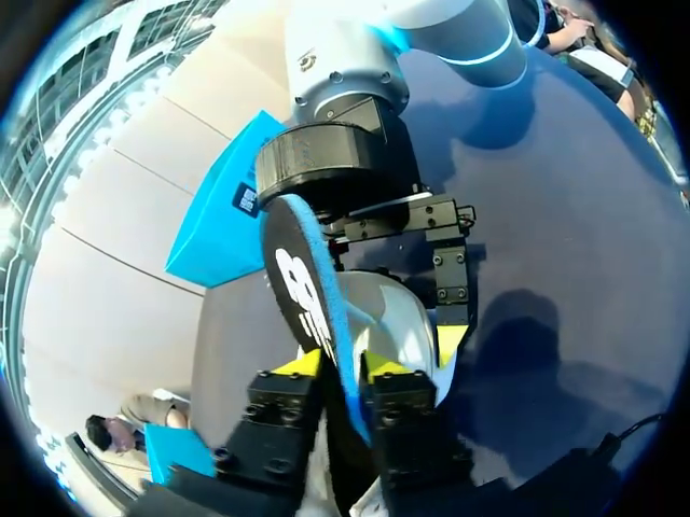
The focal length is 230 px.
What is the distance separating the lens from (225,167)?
34.1 cm

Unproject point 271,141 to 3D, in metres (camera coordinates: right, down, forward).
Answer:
(-0.033, -0.055, 0.089)

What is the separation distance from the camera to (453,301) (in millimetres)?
121

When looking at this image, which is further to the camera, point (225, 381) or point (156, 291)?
point (156, 291)

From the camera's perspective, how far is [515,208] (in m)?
0.16

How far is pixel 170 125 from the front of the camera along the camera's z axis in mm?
1336

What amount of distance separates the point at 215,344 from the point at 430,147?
0.53m

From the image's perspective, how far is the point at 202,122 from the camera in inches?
63.44

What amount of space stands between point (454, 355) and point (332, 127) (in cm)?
15.5

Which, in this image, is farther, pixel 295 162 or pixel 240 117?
pixel 240 117

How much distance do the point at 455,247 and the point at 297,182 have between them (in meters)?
0.09

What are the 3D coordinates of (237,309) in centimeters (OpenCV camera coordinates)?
(-20.0, 8.8, 39.5)

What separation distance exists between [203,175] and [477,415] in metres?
2.22

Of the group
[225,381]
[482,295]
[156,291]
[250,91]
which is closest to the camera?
[482,295]

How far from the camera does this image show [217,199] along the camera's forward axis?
0.32m

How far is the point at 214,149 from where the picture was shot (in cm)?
174.8

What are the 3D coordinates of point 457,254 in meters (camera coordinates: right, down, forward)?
(0.065, -0.005, 0.117)

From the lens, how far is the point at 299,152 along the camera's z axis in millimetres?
85

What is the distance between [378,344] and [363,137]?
10.0 centimetres

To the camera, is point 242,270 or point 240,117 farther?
point 240,117

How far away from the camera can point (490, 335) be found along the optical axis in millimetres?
143

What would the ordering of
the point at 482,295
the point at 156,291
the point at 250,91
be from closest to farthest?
the point at 482,295 → the point at 156,291 → the point at 250,91

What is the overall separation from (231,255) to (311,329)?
0.982 ft
